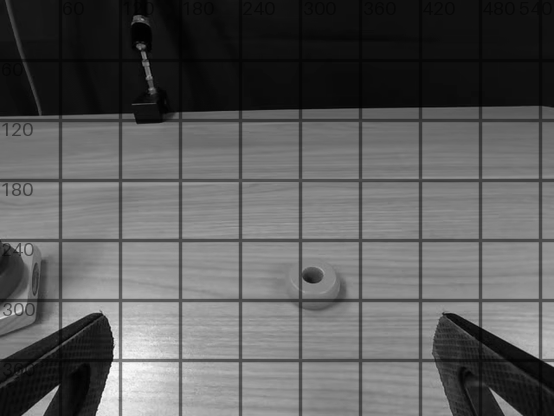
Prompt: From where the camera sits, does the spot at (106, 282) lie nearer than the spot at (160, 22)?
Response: Yes.

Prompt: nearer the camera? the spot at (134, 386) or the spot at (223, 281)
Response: The spot at (134, 386).

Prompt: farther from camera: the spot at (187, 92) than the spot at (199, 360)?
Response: Yes.

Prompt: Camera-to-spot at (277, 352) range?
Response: 0.239 metres.

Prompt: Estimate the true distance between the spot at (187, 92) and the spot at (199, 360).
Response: 0.611 metres.

